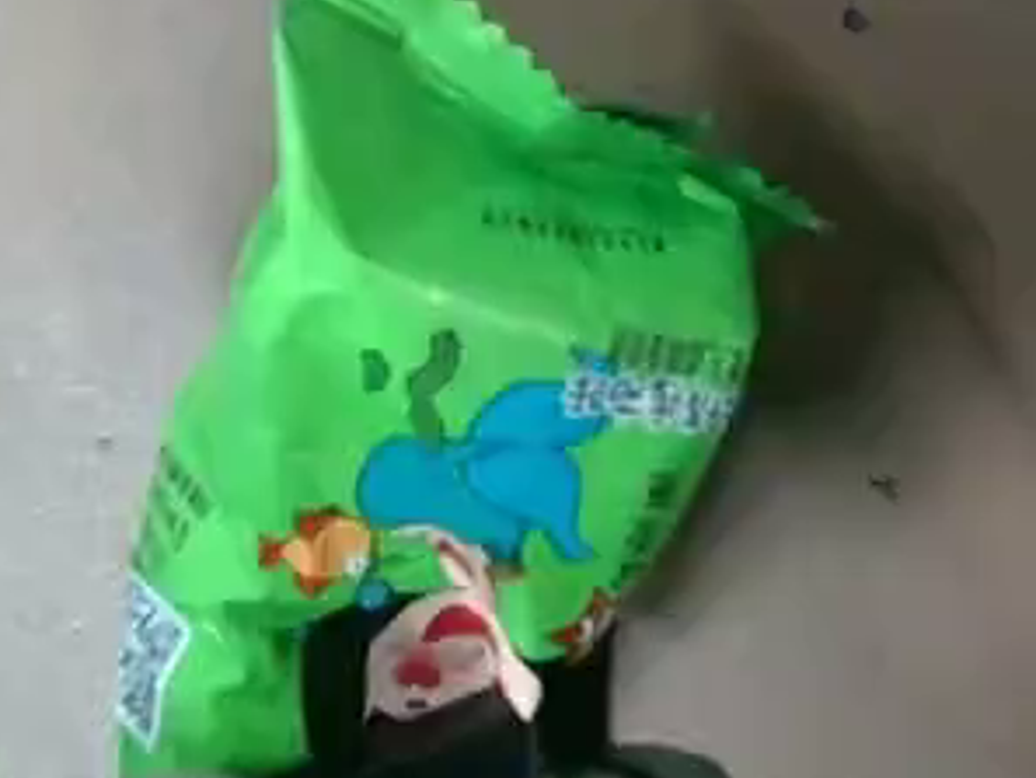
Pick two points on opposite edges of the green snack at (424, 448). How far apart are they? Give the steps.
True size ~ 4.7 cm
Edges: (211, 350), (657, 556)
Size in the image = sqrt((657 - 211)**2 + (556 - 350)**2) = 491 px
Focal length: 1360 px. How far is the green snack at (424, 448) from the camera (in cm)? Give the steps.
Distance = focal length * true size / size in the image = 1360 * 4.7 / 491 = 13.0 cm
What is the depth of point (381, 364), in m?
0.116
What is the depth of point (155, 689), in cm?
12.6
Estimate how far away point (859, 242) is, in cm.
15.6
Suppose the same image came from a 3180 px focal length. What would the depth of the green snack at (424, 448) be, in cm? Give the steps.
Distance = focal length * true size / size in the image = 3180 * 4.7 / 491 = 30.4 cm
